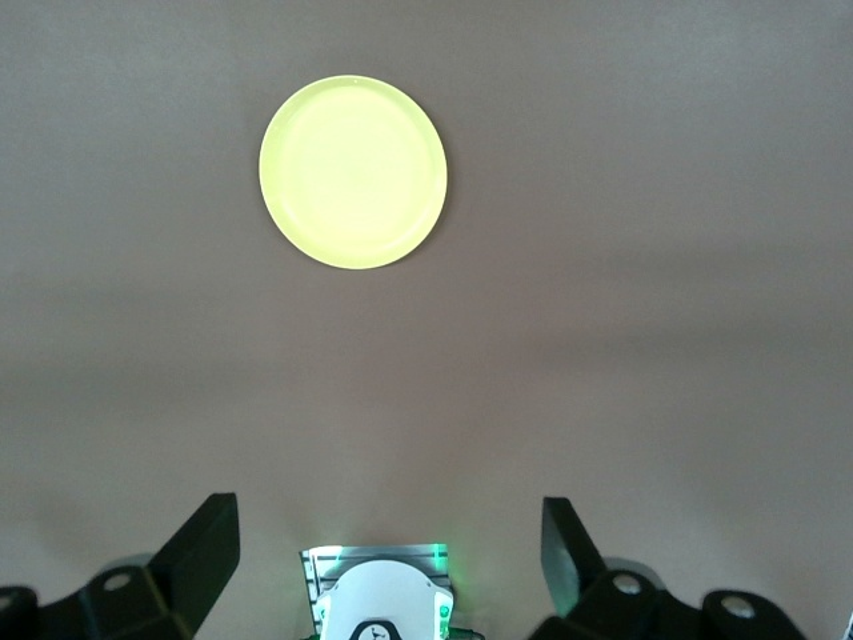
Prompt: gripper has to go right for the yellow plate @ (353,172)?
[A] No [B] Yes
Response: A

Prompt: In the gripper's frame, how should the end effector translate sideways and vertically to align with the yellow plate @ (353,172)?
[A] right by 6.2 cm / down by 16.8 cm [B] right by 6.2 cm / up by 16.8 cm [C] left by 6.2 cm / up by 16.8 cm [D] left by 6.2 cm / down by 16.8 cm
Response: C

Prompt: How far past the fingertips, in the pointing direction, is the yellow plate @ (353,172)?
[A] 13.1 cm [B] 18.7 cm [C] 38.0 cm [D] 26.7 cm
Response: C

